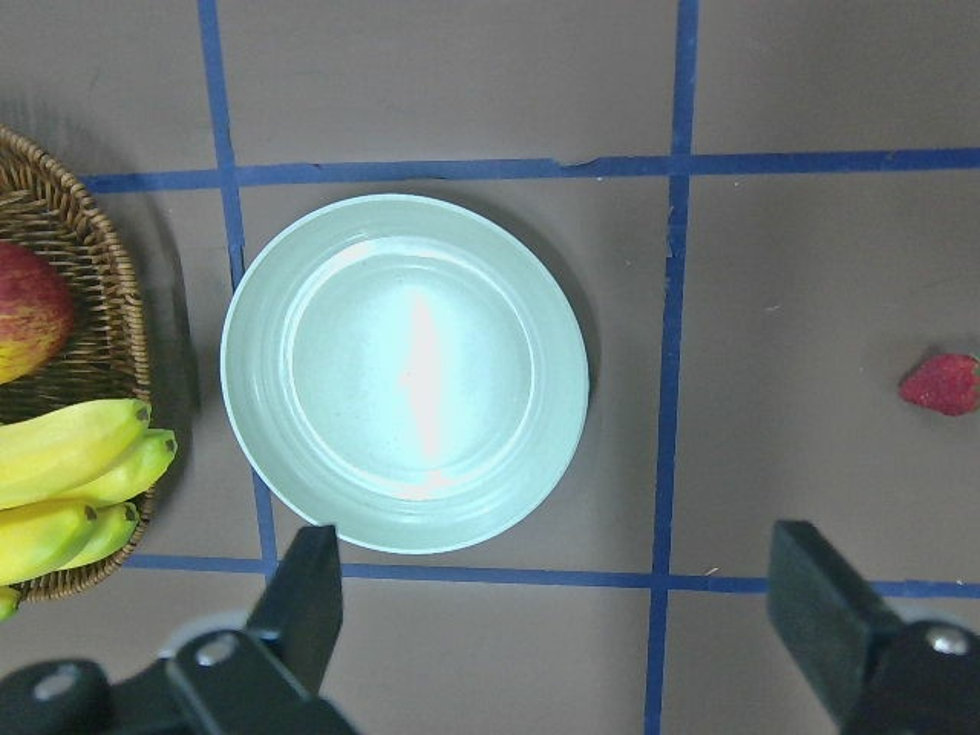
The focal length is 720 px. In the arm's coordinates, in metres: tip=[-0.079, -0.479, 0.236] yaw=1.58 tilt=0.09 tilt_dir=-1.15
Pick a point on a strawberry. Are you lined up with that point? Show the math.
Strawberry: pixel (944, 383)
Spot straight below the gripper: (569, 338)
Offset right in the image ~ 0.185 m
Offset up in the image ~ -0.023 m
Image right, in the arm's axes = (cos(yaw), sin(yaw)) = (cos(1.58), sin(1.58)) = (-0.009, 1.000)
Image up, in the arm's axes = (-sin(yaw), cos(yaw)) = (-1.000, -0.009)
Move = offset right * image right + offset up * image up = 0.185 * (-0.009, 1.000) + (-0.023) * (-1.000, -0.009) = (0.021, 0.185) m
Goal = tip + move = (-0.079, -0.479) + (0.021, 0.185) = (-0.058, -0.294) m
Length of the move = sqrt(0.021**2 + 0.185**2) = 0.186 m
Lined up (within 0.02 m)? 0.186 >= 0.02, so no
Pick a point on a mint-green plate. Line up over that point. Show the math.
Mint-green plate: pixel (406, 368)
Spot straight below the gripper: (569, 338)
Offset right in the image ~ -0.090 m
Offset up in the image ~ -0.021 m
Image right, in the arm's axes = (cos(yaw), sin(yaw)) = (cos(1.58), sin(1.58)) = (-0.009, 1.000)
Image up, in the arm's axes = (-sin(yaw), cos(yaw)) = (-1.000, -0.009)
Move = offset right * image right + offset up * image up = -0.090 * (-0.009, 1.000) + (-0.021) * (-1.000, -0.009) = (0.022, -0.090) m
Goal = tip + move = (-0.079, -0.479) + (0.022, -0.090) = (-0.057, -0.569) m
Length of the move = sqrt(0.022**2 + (-0.090)**2) = 0.093 m
Lined up already (within 0.02 m)? 0.093 >= 0.02, so no
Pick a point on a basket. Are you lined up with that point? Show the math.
Basket: pixel (49, 215)
Spot straight below the gripper: (569, 338)
Offset right in the image ~ -0.284 m
Offset up in the image ~ 0.067 m
Image right, in the arm's axes = (cos(yaw), sin(yaw)) = (cos(1.58), sin(1.58)) = (-0.009, 1.000)
Image up, in the arm's axes = (-sin(yaw), cos(yaw)) = (-1.000, -0.009)
Move = offset right * image right + offset up * image up = -0.284 * (-0.009, 1.000) + 0.067 * (-1.000, -0.009) = (-0.064, -0.285) m
Goal = tip + move = (-0.079, -0.479) + (-0.064, -0.285) = (-0.143, -0.764) m
Length of the move = sqrt((-0.064)**2 + (-0.285)**2) = 0.292 m
Lined up (within 0.02 m)? 0.292 >= 0.02, so no
